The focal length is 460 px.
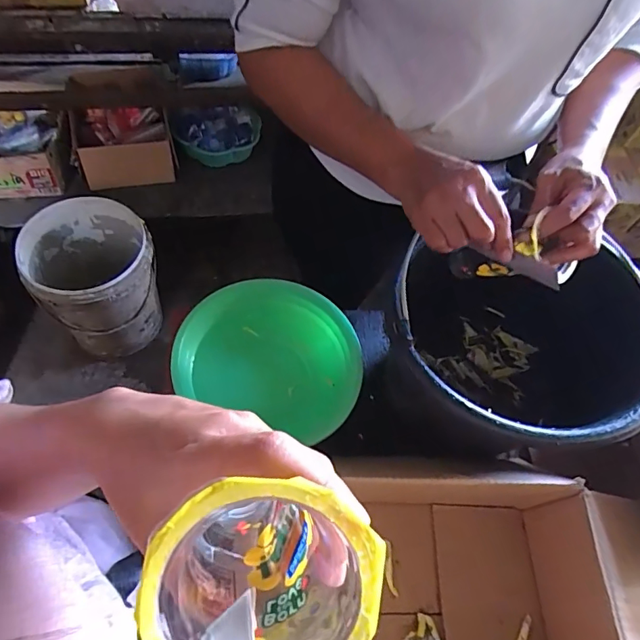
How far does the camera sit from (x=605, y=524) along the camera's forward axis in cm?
48.4

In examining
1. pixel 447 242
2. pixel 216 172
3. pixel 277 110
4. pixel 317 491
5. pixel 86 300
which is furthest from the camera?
pixel 216 172

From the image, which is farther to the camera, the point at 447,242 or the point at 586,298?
the point at 586,298

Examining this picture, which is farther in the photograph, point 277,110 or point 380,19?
point 277,110

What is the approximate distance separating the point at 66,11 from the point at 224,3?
1.018ft

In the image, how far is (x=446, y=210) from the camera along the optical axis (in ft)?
1.403

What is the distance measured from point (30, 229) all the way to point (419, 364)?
1.067m

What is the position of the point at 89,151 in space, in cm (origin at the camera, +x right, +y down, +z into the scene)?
(-58.9, -43.0, 116.1)

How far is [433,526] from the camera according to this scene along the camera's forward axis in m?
0.576

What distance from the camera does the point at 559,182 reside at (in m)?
0.483

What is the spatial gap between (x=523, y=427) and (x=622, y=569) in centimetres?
19.5

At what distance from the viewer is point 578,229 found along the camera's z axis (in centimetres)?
45.7

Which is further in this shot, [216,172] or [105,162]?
[216,172]

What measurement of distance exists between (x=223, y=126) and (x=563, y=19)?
1056 mm

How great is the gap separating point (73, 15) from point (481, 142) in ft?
2.738

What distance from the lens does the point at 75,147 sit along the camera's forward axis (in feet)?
3.677

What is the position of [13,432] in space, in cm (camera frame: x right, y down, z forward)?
(-18.8, 6.9, 27.2)

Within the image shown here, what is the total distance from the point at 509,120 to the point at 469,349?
27.9 cm

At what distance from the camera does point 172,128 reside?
49.23 inches

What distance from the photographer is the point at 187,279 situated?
4.653 feet

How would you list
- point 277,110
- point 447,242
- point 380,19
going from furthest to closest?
1. point 277,110
2. point 380,19
3. point 447,242

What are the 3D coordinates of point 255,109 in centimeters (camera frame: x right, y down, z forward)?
(-18.9, -60.5, 134.5)

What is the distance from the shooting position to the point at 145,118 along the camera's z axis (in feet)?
4.283
